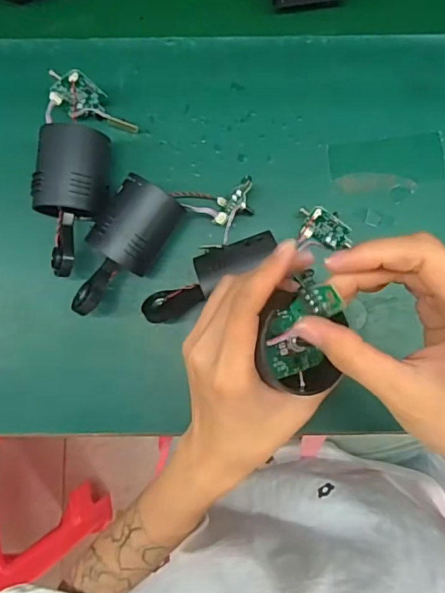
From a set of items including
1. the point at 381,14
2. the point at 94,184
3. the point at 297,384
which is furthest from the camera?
the point at 381,14

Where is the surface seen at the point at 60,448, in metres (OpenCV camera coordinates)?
(-0.373, 0.350, 1.186)

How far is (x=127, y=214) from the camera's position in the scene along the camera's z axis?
376 mm

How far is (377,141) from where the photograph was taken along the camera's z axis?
0.425 m

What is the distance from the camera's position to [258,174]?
43.0cm

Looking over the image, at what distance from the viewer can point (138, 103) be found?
0.440 m

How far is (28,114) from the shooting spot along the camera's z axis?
455 millimetres

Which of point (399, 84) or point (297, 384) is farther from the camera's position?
point (399, 84)

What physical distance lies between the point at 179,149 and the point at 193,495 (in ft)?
0.920

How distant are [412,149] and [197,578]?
1.196 ft

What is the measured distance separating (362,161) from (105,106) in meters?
0.230

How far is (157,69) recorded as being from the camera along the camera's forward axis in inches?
17.46

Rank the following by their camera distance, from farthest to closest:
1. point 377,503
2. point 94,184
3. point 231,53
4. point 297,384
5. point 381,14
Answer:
1. point 381,14
2. point 231,53
3. point 94,184
4. point 377,503
5. point 297,384

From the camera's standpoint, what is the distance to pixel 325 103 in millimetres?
430

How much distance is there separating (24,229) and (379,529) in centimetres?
36.7

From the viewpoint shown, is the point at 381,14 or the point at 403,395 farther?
the point at 381,14

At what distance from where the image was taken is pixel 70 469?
46.58 inches

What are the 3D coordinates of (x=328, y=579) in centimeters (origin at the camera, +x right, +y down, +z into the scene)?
(5.8, 15.2, 26.9)

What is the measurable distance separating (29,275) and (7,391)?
0.101m

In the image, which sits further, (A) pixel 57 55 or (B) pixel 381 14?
(B) pixel 381 14

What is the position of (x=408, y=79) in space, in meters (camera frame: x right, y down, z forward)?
(0.166, -0.194, 0.425)

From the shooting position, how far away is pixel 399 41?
0.426 metres

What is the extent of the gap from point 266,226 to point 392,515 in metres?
0.237
